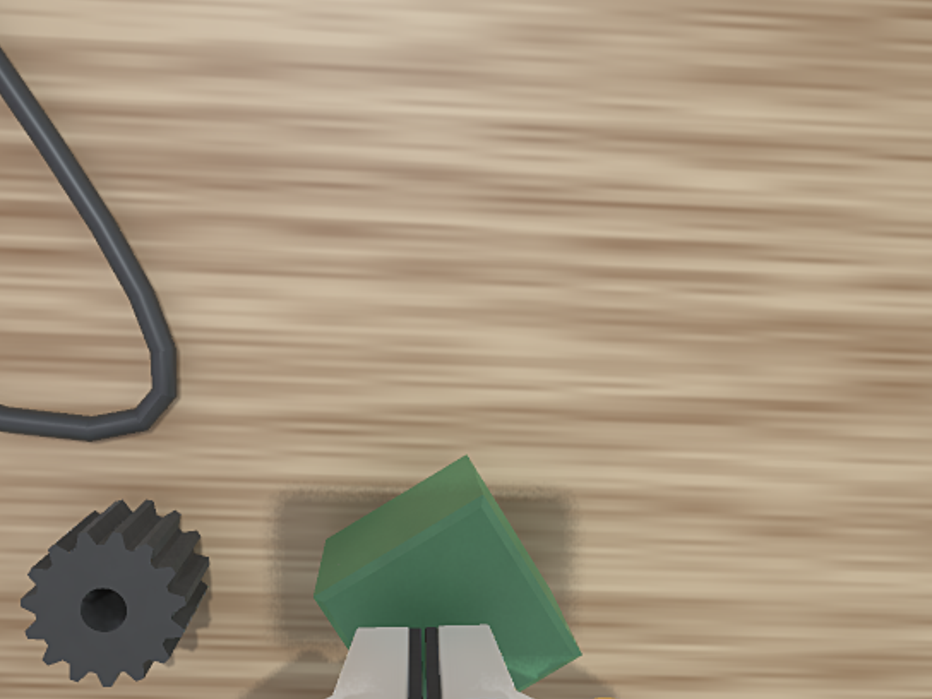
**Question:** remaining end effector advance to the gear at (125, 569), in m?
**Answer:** approximately 0.017 metres

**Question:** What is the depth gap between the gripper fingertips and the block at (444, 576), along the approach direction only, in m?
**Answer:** approximately 0.007 metres

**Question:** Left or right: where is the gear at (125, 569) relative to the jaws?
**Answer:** left

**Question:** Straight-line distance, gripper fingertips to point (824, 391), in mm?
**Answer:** approximately 99 millimetres

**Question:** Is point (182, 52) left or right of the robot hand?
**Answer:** left

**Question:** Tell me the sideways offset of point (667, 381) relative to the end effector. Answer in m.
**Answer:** 0.049 metres right

